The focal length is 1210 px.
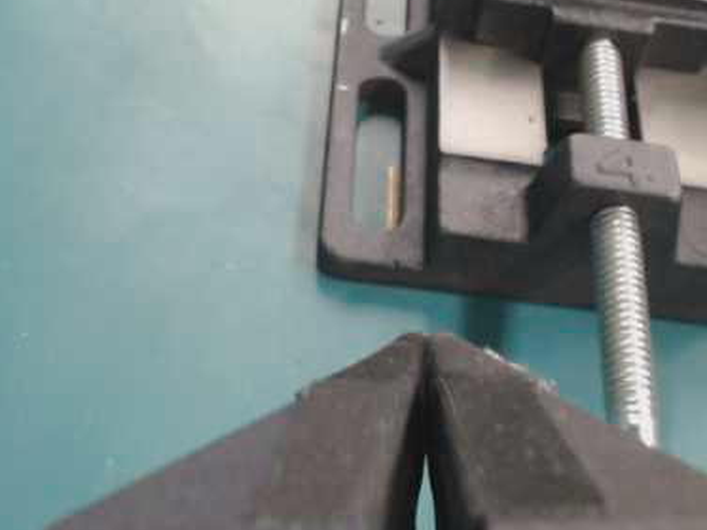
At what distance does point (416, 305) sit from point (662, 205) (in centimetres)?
7.9

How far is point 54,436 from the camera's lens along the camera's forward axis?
1.047ft

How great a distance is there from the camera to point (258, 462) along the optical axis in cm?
9.8

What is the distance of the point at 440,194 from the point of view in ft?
1.188

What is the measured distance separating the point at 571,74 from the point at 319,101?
0.087 meters

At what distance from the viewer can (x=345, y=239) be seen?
14.47 inches

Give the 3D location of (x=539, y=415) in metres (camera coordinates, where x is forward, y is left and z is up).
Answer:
(0.109, -0.017, -0.014)

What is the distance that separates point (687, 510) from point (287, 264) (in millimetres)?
291

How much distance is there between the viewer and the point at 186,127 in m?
0.404

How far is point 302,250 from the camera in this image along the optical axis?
375 millimetres

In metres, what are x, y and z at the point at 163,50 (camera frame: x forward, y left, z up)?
(0.427, 0.066, 0.075)

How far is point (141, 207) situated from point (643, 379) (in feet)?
0.541

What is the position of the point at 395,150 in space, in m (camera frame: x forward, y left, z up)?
(0.411, -0.014, 0.039)

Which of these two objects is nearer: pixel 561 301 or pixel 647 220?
pixel 647 220

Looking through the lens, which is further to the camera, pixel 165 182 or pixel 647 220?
pixel 165 182

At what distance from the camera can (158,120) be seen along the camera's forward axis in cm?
40.4

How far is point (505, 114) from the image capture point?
0.387m

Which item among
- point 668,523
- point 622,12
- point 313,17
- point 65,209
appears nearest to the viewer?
point 668,523

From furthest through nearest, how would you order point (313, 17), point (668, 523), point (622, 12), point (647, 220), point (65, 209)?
point (313, 17) → point (622, 12) → point (65, 209) → point (647, 220) → point (668, 523)

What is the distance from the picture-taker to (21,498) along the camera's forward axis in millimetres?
306

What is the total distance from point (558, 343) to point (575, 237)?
35 mm

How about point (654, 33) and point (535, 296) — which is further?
point (654, 33)

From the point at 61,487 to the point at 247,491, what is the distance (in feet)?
0.763
